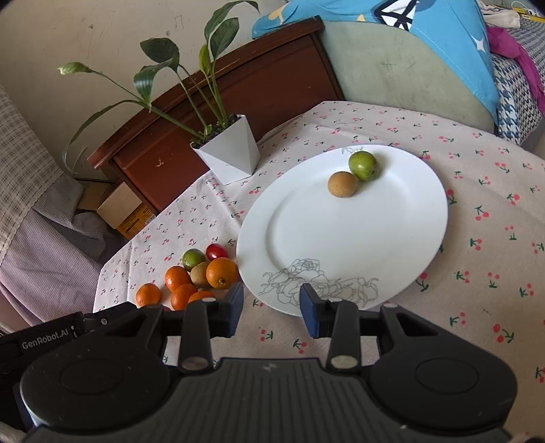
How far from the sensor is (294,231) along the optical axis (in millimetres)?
247

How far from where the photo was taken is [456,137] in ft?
0.716

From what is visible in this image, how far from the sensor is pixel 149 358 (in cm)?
5.4

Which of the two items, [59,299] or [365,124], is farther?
[59,299]

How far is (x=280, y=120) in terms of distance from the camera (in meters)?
0.457

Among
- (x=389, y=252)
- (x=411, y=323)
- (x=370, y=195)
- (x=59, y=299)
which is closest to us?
(x=411, y=323)

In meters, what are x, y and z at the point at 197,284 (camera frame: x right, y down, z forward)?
(-0.071, 0.056, 0.245)

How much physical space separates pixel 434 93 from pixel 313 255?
30.4cm

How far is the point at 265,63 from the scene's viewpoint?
383mm

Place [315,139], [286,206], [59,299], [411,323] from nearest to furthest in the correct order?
[411,323] → [286,206] → [315,139] → [59,299]

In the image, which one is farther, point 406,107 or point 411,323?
point 406,107

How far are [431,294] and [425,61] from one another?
0.311m

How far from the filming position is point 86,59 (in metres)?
0.499

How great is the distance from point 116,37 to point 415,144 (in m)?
0.847

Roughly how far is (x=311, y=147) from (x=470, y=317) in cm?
30.7

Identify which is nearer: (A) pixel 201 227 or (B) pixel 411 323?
(B) pixel 411 323

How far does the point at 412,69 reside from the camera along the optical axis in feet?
0.905

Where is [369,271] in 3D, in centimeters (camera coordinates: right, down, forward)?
(7.4, 3.1, 17.5)

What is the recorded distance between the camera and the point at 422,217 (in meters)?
0.177

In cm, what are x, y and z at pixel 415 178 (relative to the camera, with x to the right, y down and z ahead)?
(13.6, -4.7, 20.3)

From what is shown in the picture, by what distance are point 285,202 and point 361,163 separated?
0.095 m

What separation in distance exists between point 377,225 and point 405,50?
281 mm

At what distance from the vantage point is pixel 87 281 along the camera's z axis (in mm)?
479
